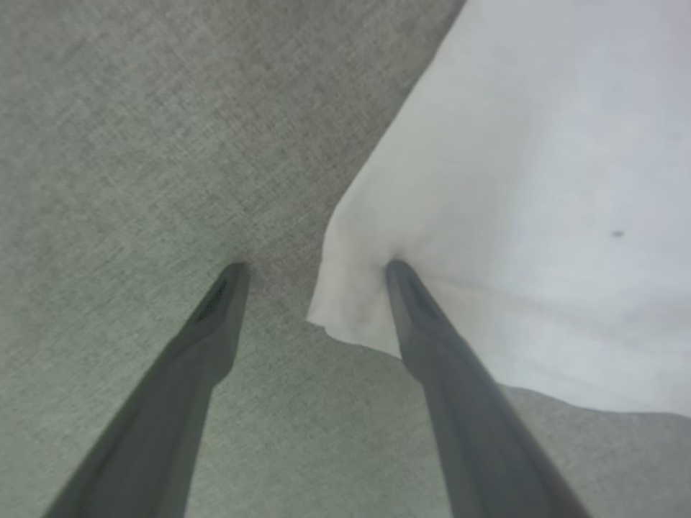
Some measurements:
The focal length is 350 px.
[request] How far off is the spot at (x=587, y=161) from whoever took this picture?
[reply] Around 9.1 centimeters.
[request] Measure the straight-line distance from the spot at (x=587, y=161) to the spot at (x=25, y=482).
[reply] Around 22.6 centimeters.
[request] Work out how far the spot at (x=653, y=111) is from the camera's viewpoint.
[reply] Around 8.7 centimeters.
